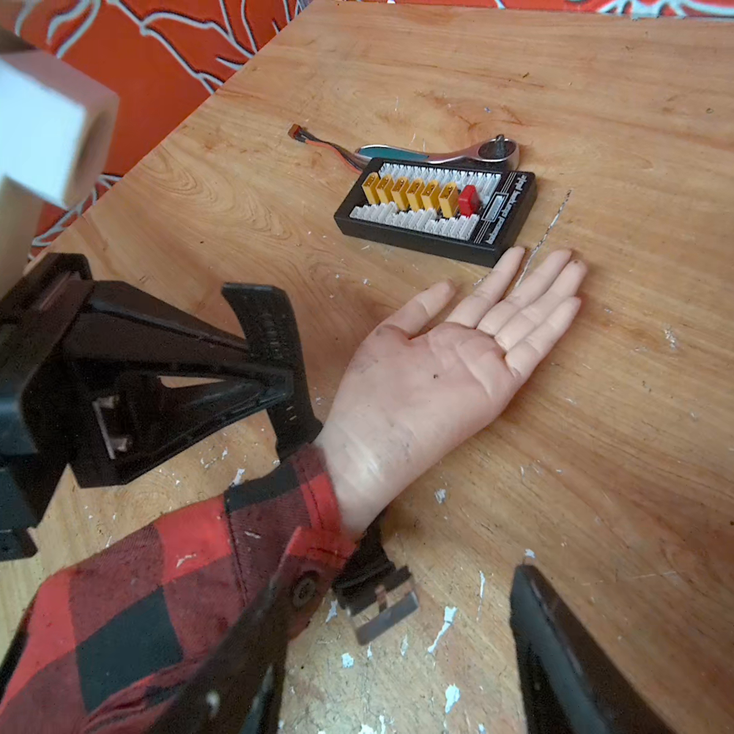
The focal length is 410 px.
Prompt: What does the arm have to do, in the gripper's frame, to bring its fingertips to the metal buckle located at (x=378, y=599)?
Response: Approximately 1.2 centimeters to the left, 10.5 centimeters down and 7.1 centimeters forward.

